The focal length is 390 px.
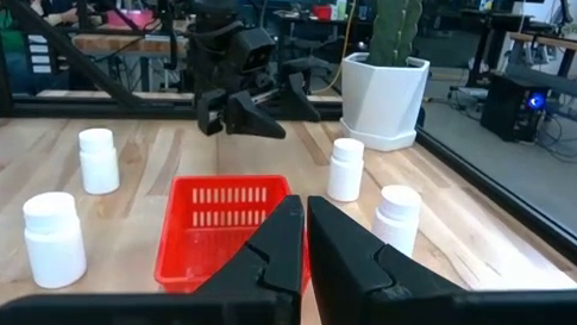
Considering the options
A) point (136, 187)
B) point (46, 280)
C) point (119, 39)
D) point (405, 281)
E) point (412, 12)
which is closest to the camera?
point (405, 281)

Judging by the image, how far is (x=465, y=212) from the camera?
0.480m

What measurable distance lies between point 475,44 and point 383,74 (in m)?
4.604

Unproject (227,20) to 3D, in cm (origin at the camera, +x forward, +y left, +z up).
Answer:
(50.6, 8.1, 18.8)

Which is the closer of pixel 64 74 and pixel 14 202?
pixel 14 202

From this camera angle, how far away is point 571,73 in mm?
3657

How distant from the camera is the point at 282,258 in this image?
70 millimetres

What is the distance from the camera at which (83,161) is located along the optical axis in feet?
1.425

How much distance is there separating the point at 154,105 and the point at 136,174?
243 millimetres

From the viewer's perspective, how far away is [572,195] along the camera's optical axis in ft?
8.271

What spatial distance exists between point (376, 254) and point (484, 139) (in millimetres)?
3733

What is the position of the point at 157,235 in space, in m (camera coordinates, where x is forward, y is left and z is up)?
(0.390, 0.133, -0.073)

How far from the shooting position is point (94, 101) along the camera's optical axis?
71.1 centimetres

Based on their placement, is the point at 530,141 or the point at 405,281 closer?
the point at 405,281

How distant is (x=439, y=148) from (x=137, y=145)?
1.575 feet

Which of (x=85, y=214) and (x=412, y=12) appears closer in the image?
(x=85, y=214)

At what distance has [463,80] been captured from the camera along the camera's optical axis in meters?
4.828

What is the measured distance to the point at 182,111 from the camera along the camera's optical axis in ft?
2.331

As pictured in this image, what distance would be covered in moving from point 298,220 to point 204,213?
324 millimetres

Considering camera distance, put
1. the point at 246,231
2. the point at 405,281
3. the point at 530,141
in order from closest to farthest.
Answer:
the point at 405,281, the point at 246,231, the point at 530,141

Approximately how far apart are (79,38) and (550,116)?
12.289 ft

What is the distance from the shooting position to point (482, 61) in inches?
170.22

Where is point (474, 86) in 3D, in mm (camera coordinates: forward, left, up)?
(4424, -2100, 865)
